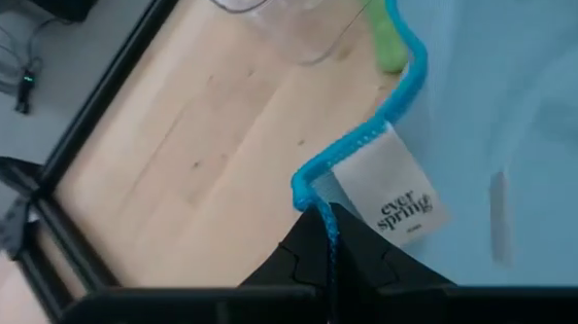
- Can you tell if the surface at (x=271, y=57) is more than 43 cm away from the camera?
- no
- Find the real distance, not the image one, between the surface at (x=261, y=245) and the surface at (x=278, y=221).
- 2.6 cm
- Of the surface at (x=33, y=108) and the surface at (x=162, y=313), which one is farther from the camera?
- the surface at (x=33, y=108)
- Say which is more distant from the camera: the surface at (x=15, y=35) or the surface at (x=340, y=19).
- the surface at (x=15, y=35)
